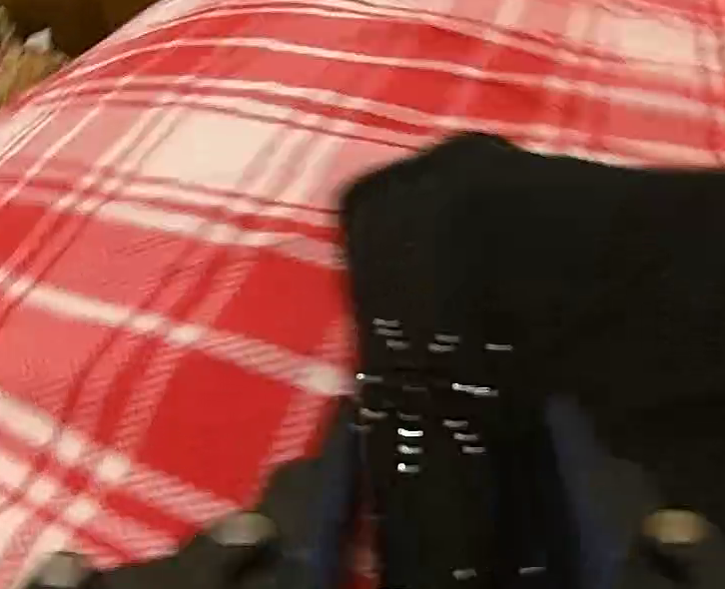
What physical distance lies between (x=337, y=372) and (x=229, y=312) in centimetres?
3.3

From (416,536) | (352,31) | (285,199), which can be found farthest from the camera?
(352,31)

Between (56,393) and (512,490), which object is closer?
(512,490)

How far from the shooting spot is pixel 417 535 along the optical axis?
3.63 inches

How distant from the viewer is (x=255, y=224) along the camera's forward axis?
17.3 cm

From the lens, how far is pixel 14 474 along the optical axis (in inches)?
4.76

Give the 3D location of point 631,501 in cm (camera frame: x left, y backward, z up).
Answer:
(-4.0, -8.3, -3.2)

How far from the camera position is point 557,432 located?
0.095 m

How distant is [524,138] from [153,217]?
12.3 centimetres

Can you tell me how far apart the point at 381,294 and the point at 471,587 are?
67mm

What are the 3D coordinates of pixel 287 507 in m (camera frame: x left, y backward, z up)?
(0.012, -0.089, -0.032)

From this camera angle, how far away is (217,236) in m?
0.171

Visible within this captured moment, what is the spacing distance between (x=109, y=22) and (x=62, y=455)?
160.0cm

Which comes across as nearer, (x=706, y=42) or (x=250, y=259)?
(x=250, y=259)

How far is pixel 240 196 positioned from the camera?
0.183m

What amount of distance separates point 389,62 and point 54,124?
15.1cm

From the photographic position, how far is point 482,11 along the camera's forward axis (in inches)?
10.73

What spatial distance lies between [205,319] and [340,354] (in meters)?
0.036

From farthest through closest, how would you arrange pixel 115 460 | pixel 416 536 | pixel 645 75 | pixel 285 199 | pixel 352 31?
pixel 352 31
pixel 645 75
pixel 285 199
pixel 115 460
pixel 416 536

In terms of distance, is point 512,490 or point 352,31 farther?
point 352,31

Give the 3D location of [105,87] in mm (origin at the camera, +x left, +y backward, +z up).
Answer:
(123, -258, 94)

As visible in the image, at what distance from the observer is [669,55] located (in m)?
0.237

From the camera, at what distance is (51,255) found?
17.4 cm
